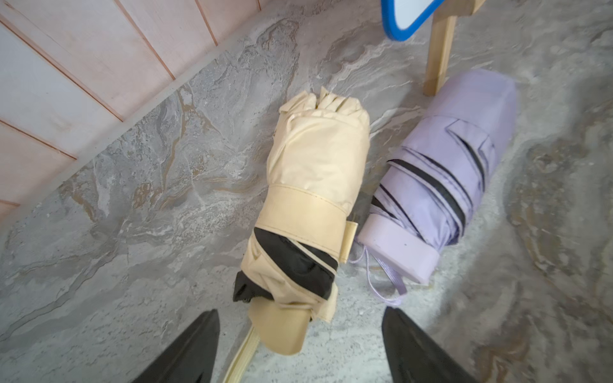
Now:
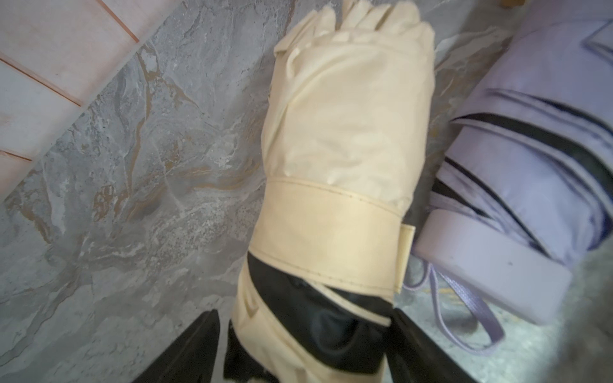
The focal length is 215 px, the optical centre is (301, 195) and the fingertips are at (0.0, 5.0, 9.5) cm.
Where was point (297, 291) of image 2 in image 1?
[283, 244]
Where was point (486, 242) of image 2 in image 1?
[393, 232]
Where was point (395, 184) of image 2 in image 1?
[341, 193]
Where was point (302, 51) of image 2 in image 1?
[296, 117]
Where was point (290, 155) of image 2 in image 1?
[285, 172]
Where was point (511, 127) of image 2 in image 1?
[410, 168]
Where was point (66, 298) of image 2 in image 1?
[105, 264]
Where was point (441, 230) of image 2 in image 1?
[371, 225]
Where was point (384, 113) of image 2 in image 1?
[337, 155]
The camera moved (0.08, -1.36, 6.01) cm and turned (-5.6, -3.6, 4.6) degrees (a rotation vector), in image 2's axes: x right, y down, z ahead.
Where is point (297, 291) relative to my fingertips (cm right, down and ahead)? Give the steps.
Match in image 1: (283, 244)
Lens distortion: small
Corrected for the turn = (283, 244) rotated by (5.6, 3.6, -4.6) degrees = (300, 223)
Disparity in y = 223 − 291 = -68 px
Pixels from centre = 223 − 195 = 28 px
Depth = (focal length × move down − pixels from centre × move ahead) ÷ disparity = (215 × (-1.36) − 28 × 6.01) ÷ (-68) = (-292.4 − 168.28) ÷ (-68) = -460.68 ÷ (-68) = 6.8 cm
Right of the camera ≈ -0.1 cm
Down from the camera ≈ 2.8 cm
Offset = (right, down, depth) − fingertips = (-0.1, 2.8, 6.8) − (0.0, 5.0, 9.5) = (-0.1, -2.2, -2.7) cm
Would the fingertips close on that exact spot? no
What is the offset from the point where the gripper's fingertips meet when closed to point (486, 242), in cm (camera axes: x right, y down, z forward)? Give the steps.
Match in image 1: (393, 232)
Lens distortion: small
Corrected for the turn = (393, 232) rotated by (5.6, 3.6, -4.6) degrees = (410, 203)
Disparity in x = 410 − 486 = -76 px
Pixels from centre = 410 − 301 = 109 px
Depth = (focal length × move right − pixels from centre × move ahead) ÷ disparity = (215 × 0.08 − 109 × 6.01) ÷ (-76) = (17.2 − 655.09) ÷ (-76) = -637.89 ÷ (-76) = 8.4 cm
Right of the camera ≈ 7.3 cm
Down from the camera ≈ 1.7 cm
Offset = (right, down, depth) − fingertips = (7.3, 1.7, 8.4) − (0.0, 5.0, 9.5) = (7.3, -3.3, -1.1) cm
Would the fingertips close on that exact spot? no
